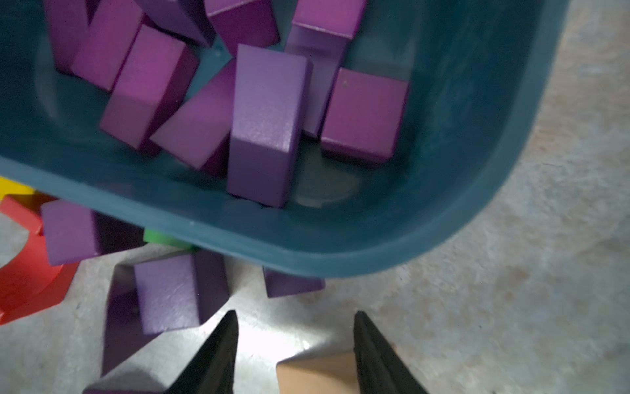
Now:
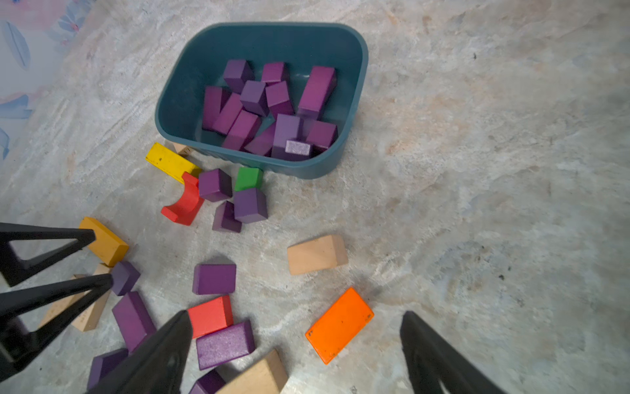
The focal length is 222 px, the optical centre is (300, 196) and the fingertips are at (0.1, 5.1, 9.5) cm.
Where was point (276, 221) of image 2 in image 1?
[249, 303]
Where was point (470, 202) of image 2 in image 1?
out of view
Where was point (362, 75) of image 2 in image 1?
out of view
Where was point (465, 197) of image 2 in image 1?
out of view
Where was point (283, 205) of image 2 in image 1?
[262, 270]
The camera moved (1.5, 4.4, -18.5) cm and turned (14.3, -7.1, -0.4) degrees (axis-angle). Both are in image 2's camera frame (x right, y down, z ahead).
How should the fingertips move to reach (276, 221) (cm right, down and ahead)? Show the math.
Match in image 1: (249, 303)
Lens distortion: small
With the camera's turn undone = (249, 303) rotated by (-14.3, 7.1, 0.4) degrees = (270, 378)
Disparity in y = 378 − 221 = 157 px
Pixels from centre = 378 − 196 = 182 px
Depth = (focal length × move down − pixels from centre × move ahead) ÷ disparity = (222 × 4.4 − 182 × (-18.5)) ÷ 157 = (976.8 − (-3367)) ÷ 157 = 4343.8 ÷ 157 = 27.7 cm
Right of the camera ≈ -3.1 cm
Down from the camera ≈ 2.8 cm
From the fingertips = (right, down, depth) − fingertips = (-3.1, 2.8, 27.7) − (0.1, 5.1, 9.5) = (-3.2, -2.3, 18.2) cm
If I closed now, would that point be between the fingertips? no
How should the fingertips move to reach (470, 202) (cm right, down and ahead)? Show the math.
Match in image 1: out of view, so can't triangulate
Depth ≈ 23.3 cm
Right of the camera = (x − centre x) × depth ÷ focal length = (470 − 300) × 23.3 ÷ 222 = 17.8 cm
Down from the camera = (y − centre y) × depth ÷ focal length = (202 − 196) × 23.3 ÷ 222 = 0.6 cm
From the fingertips = (right, down, depth) − fingertips = (17.8, 0.6, 23.3) − (0.1, 5.1, 9.5) = (17.7, -4.5, 13.8) cm
If I closed now, would that point be between the fingertips? no
